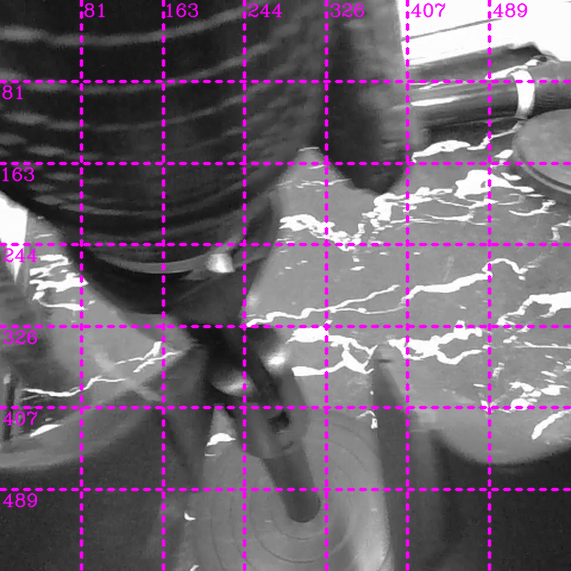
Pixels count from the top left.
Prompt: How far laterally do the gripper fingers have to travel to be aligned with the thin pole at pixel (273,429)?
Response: 0.005 m left

